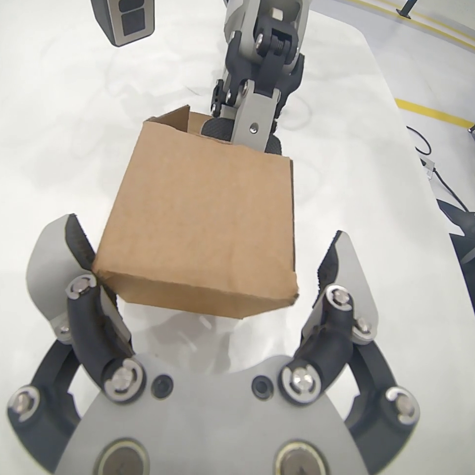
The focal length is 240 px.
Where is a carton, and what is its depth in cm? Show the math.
Location: (209, 203)
Edges: (115, 200), (293, 228)
Apparent size = √((293 - 115)² + (228 - 200)²) = 180 px
True size ≈ 7.9 cm
Distance = focal length × true size / apparent size = 240 × 7.9 / 180 = 10.5 cm
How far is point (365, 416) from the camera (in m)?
0.062
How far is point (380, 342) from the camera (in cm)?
17.6
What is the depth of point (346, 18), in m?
1.934
